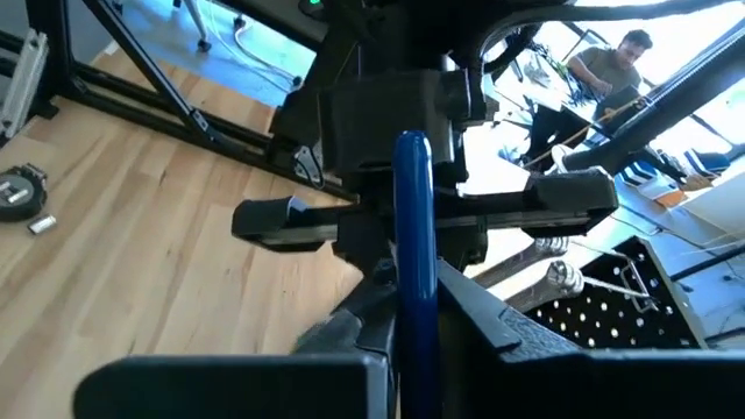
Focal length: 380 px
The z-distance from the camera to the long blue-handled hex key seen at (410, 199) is 8.6 cm.
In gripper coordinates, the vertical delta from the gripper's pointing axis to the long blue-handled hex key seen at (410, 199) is 2.8 cm up.
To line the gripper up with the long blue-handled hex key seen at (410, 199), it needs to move 0.3 cm to the left.
